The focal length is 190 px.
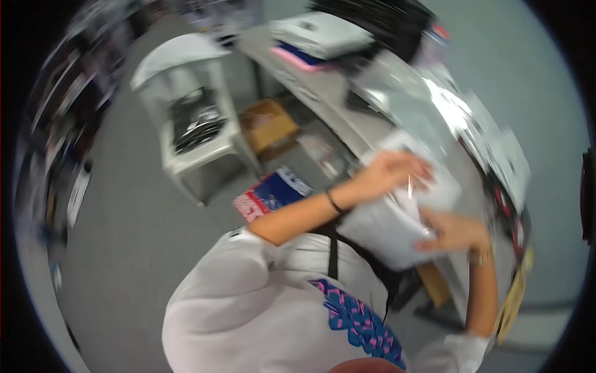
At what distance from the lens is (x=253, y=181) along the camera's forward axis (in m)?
1.107

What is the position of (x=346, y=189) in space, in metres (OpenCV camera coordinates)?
(0.061, -0.010, 0.272)

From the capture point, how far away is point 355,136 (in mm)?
479

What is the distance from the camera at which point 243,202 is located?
1.010 meters

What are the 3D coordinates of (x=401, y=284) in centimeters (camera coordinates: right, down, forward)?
(50.9, 46.4, 82.5)

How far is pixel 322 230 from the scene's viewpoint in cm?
48.7

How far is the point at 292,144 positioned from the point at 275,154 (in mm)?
119

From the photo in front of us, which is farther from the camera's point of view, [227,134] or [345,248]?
[227,134]

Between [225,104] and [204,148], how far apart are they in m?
0.230

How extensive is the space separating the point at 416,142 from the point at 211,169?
1.026m

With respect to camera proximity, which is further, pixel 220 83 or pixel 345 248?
pixel 220 83

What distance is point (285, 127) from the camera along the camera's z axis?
1.023m

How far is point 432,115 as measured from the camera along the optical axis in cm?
44.9

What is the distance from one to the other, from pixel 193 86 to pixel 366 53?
30.99 inches

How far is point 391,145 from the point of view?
0.424 metres

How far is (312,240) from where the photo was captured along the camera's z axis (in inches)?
18.53

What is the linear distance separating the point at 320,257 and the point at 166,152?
752mm

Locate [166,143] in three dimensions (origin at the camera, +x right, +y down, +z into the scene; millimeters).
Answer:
(-609, -232, 654)

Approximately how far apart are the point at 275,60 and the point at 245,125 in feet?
1.656

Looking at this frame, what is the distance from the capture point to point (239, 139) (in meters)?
0.722
